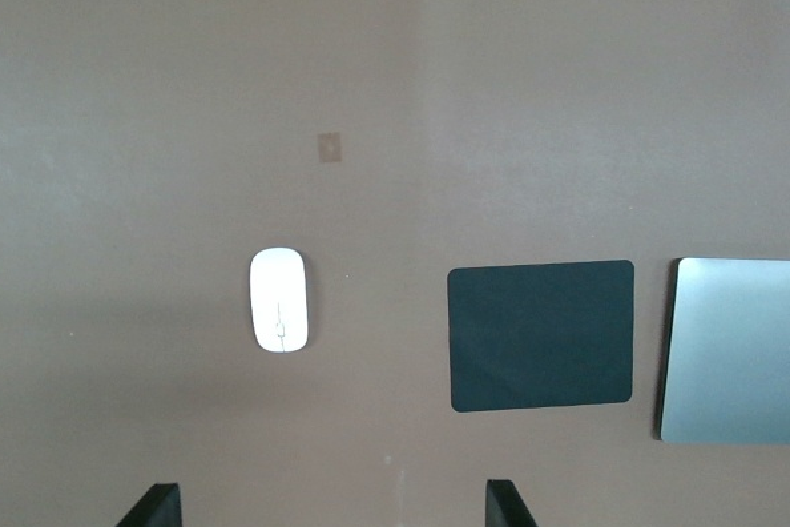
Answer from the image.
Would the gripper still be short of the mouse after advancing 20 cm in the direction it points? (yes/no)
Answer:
Yes
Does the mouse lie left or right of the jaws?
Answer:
Pretty sure it's left.
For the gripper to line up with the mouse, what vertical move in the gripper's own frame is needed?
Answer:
The mouse is 5.5 cm up.
